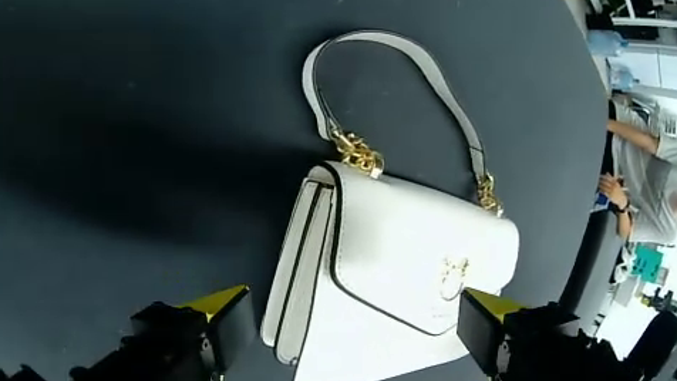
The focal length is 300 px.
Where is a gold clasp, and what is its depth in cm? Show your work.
Position in the image: (357, 155)
Endpoints: (334, 141), (383, 166)
Size in pixels = √((383 - 334)² + (166 - 141)²) = 55 px
Physical size ≈ 3.3 cm
Distance = focal length · physical size / size in pixels = 300 · 3.3 / 55 = 18.0 cm
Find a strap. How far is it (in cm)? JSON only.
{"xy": [329, 127], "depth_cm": 17.7}
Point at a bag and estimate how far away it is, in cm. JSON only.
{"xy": [381, 252], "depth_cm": 15.7}
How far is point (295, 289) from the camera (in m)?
0.16
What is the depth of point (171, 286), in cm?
15.2
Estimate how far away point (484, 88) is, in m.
0.25
